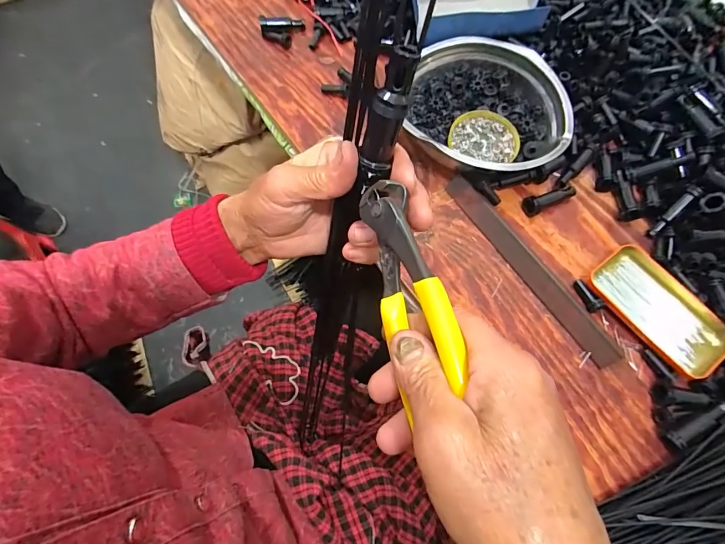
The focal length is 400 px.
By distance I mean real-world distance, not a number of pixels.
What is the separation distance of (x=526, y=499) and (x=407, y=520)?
0.410 meters

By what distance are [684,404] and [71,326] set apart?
1.865ft

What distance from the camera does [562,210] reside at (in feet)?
1.641

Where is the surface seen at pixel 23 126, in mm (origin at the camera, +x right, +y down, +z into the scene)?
(-1360, -583, 1596)

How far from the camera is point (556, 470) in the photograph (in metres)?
0.139

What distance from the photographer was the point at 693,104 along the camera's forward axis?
49.7 centimetres

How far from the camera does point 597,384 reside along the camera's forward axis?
41.7 centimetres

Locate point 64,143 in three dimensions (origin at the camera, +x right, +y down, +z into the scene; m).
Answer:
(-1.186, -0.510, 1.584)

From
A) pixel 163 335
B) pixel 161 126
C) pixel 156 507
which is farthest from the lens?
pixel 163 335

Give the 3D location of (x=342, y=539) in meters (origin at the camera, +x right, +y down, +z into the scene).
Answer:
(-0.022, 0.297, 0.439)

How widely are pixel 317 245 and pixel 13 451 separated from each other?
0.201 metres

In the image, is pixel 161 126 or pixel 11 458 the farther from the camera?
pixel 161 126

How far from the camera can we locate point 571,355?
16.88 inches

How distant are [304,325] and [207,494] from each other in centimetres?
34.2

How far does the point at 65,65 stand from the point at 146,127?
523 millimetres

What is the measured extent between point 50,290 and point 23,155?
1.703m

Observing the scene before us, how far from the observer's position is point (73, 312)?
0.317 m

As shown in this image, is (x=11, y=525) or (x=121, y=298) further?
(x=121, y=298)

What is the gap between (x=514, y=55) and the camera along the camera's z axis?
0.521 metres

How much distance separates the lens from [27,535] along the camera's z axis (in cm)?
15.8

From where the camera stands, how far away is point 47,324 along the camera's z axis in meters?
0.296

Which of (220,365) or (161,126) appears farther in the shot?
(161,126)

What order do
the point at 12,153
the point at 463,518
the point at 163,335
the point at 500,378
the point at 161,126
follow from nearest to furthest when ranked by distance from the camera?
the point at 463,518 → the point at 500,378 → the point at 161,126 → the point at 163,335 → the point at 12,153
